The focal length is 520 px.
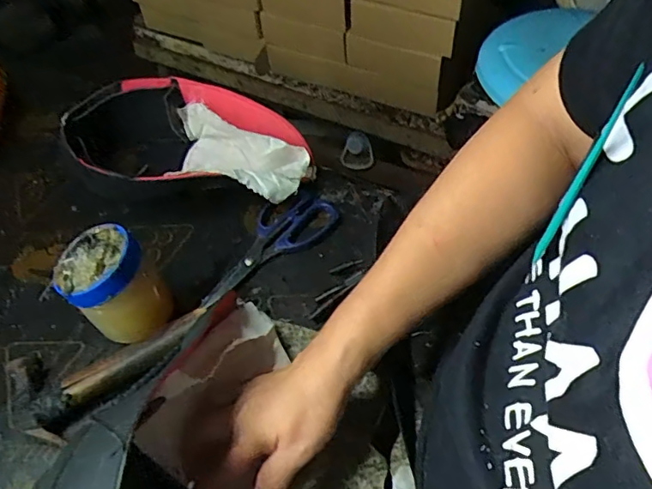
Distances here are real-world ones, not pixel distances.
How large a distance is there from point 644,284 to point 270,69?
1.15 m

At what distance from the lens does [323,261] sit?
21.66 inches

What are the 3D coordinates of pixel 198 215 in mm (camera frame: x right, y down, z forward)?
(-147, -33, 604)

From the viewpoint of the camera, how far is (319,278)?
53.1 cm

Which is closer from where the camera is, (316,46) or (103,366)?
(103,366)

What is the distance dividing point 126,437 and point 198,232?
12.72 inches

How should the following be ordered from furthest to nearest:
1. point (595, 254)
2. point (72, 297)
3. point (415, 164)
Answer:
1. point (415, 164)
2. point (72, 297)
3. point (595, 254)

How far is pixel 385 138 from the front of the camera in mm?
1229

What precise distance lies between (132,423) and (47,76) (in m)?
0.70

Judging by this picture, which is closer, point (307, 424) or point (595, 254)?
point (595, 254)

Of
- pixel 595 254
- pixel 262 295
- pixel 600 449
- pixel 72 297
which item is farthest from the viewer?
pixel 262 295

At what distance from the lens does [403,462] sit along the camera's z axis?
396mm

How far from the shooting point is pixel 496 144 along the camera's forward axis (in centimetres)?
33.9

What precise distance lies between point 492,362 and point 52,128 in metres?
0.72

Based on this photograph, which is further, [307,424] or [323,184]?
[323,184]

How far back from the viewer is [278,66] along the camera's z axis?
120.0cm

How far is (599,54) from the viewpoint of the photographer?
0.913 feet

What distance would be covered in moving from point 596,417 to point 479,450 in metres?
0.08

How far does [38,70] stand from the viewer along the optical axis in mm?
794

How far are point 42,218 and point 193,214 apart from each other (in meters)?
0.19

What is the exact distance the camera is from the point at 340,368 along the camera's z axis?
1.135 feet

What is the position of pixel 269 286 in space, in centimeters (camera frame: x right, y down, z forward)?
(-5.7, 4.3, 53.3)

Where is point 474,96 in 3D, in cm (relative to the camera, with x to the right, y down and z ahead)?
(23.0, -22.8, 80.9)
